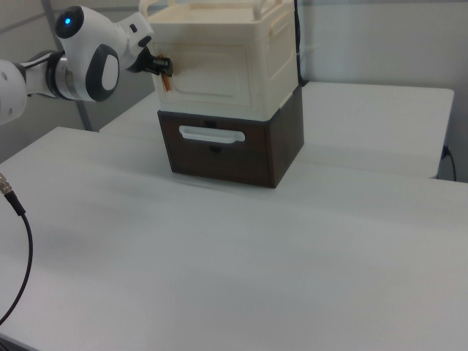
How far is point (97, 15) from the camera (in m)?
0.88
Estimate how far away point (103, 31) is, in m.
0.89
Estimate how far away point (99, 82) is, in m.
0.89
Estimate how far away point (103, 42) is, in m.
0.89
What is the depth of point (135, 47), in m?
0.97
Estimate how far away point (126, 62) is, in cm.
98.9
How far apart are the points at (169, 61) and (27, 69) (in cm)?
33.6
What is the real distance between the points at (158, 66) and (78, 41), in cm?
28.5
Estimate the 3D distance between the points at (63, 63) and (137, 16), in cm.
19.9
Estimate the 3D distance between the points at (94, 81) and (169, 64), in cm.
25.9
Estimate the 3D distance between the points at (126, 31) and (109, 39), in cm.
7.9
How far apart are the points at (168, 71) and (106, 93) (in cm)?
23.8
